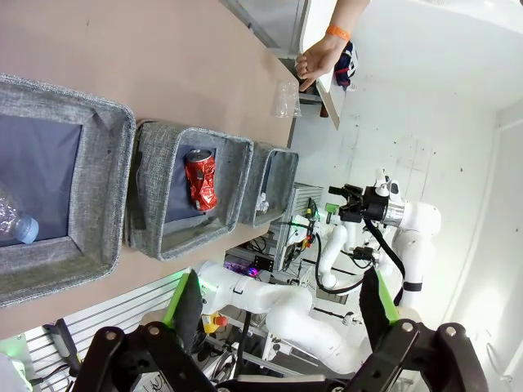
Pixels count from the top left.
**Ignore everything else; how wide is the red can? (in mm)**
50

